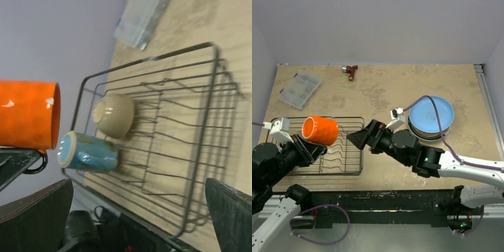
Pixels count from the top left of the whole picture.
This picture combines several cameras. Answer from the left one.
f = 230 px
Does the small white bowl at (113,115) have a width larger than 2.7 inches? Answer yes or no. Yes
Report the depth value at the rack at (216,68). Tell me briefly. In camera coordinates, the rack at (216,68) has a depth of 10.7 inches.
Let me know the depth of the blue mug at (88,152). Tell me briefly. From the viewpoint of this photo, the blue mug at (88,152) is 19.6 inches away.
